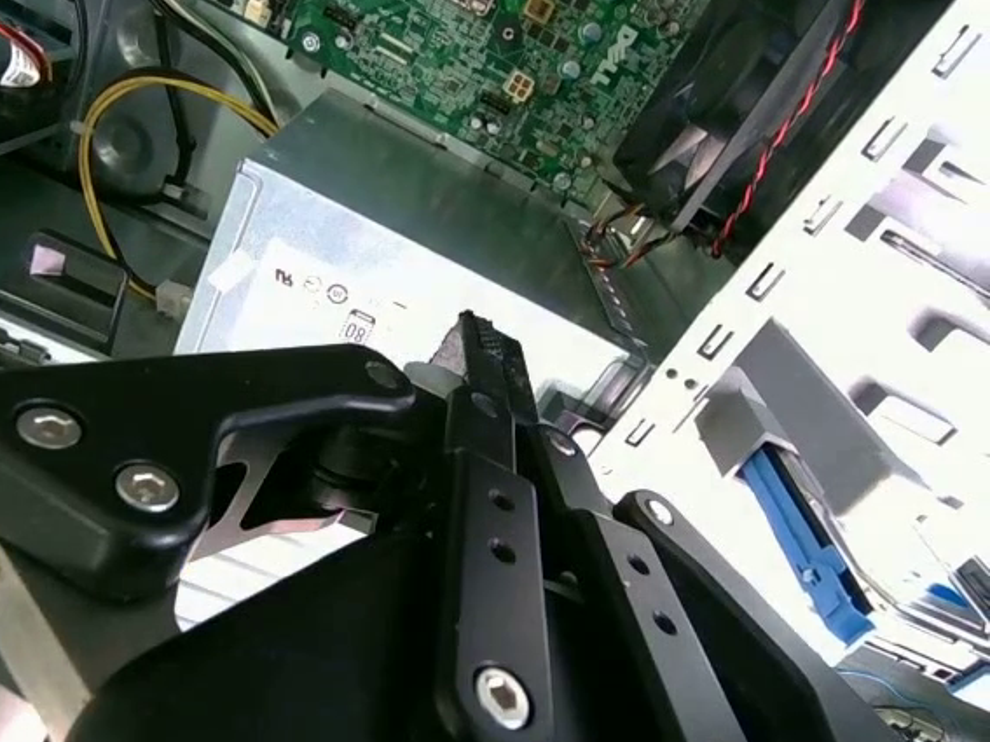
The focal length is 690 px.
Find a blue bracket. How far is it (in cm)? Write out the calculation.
Pixel: (818, 564)
Edge pixels: (786, 558), (825, 536)
Apparent size = √((825 - 786)² + (558 - 536)²) = 45 px
True size ≈ 2.0 cm
Distance = focal length · true size / apparent size = 690 · 2.0 / 45 = 30.7 cm
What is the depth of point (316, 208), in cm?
20.2
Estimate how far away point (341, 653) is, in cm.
6.9
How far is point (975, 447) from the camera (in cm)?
42.0
